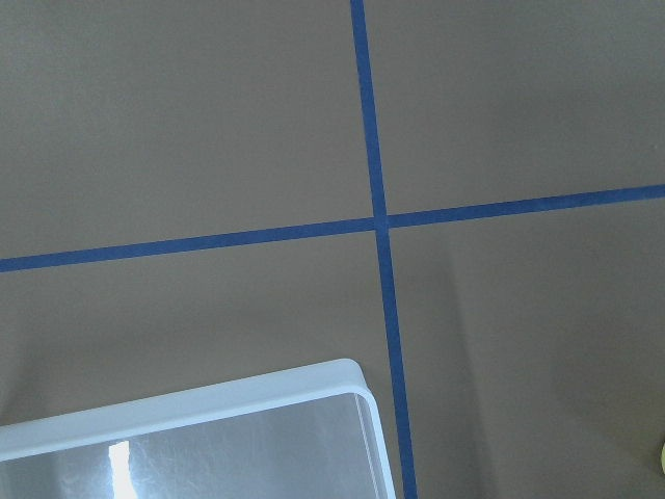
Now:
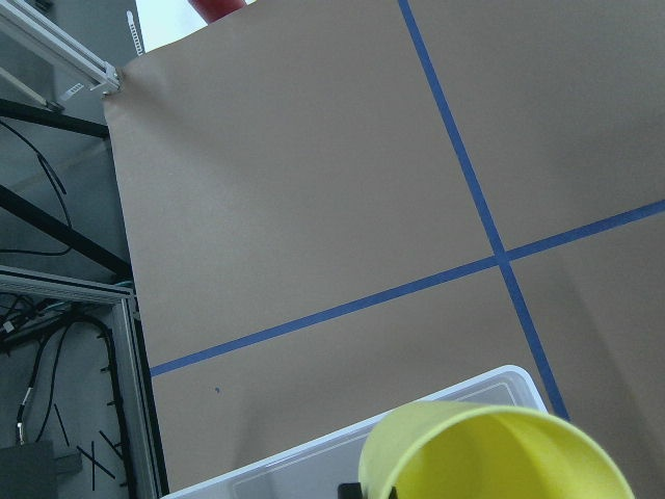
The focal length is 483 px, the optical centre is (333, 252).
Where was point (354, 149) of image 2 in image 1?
[227, 28]
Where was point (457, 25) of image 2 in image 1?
out of view
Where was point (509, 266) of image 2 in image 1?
[387, 234]
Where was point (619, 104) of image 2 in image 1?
[562, 64]
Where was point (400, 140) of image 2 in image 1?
[291, 34]
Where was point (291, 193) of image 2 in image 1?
[127, 69]
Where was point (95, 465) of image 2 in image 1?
out of view
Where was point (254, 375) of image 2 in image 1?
[42, 308]
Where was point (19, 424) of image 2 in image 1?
out of view
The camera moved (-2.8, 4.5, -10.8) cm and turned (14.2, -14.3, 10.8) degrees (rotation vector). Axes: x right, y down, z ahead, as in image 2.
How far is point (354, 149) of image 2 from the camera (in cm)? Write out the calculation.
Same point in image 1: (227, 28)
Lens distortion: small
Without the rotation = (227, 28) rotated by (-14.2, 14.3, -10.8) degrees = (327, 175)
Shift in x = 327 - 354 = -27 px
Pixels from centre = 327 - 333 = -6 px
Depth = (focal length * move right - pixels from centre * move ahead) / shift = (483 * (-2.8) - (-6) * (-10.8)) / (-27) = (-1352.4 - 64.8) / (-27) = -1417.2 / (-27) = 52.5 cm
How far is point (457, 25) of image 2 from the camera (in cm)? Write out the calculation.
Same point in image 1: out of view, so can't triangulate
Estimated depth: about 51.2 cm
